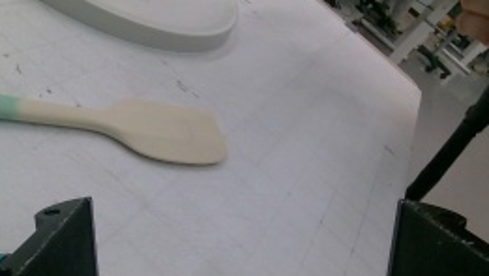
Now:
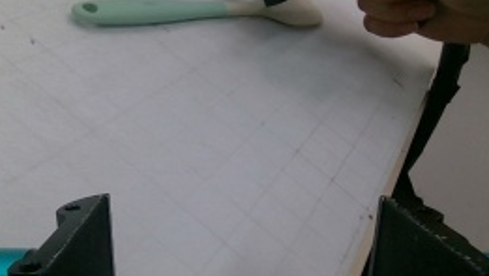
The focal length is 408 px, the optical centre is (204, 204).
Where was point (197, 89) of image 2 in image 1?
[230, 158]
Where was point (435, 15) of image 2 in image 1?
moved
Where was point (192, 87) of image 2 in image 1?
[225, 156]
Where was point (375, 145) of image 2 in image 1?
[381, 214]
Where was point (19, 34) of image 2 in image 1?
[66, 99]
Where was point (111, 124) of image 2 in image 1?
[160, 197]
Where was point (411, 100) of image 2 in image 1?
[402, 167]
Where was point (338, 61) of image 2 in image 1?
[340, 128]
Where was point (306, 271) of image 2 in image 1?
out of view
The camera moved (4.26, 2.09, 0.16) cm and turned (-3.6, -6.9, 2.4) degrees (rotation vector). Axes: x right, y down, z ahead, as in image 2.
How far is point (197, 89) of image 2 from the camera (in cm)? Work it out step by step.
Same point in image 1: (230, 158)
Lens distortion: small
With the camera's turn undone = (230, 158) rotated by (3.6, 6.9, -2.4) degrees = (278, 129)
Parallax in x = 278 - 197 = 81 px
Pixels from centre = 278 - 204 = 74 px
Depth = (focal length * move right - pixels from centre * move ahead) / parallax = (408 * 4.26 - 74 * 0.16) / 81 = (1738.08 - 11.84) / 81 = 1726.24 / 81 = 21.3 cm
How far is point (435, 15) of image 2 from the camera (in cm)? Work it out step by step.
Same point in image 1: it moved, so can't triangulate
Depth ~ 28.9 cm
